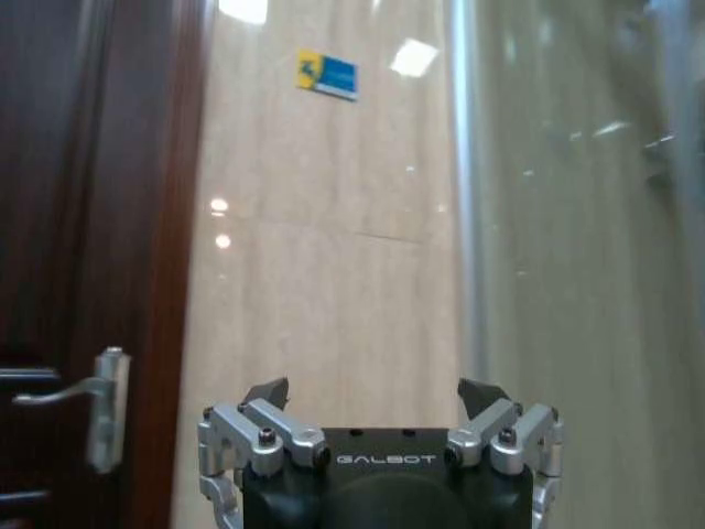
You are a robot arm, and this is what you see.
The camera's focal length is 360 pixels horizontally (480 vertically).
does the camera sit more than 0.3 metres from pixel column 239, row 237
yes
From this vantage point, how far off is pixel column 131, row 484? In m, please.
0.522 metres
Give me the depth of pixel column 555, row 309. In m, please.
0.837 metres
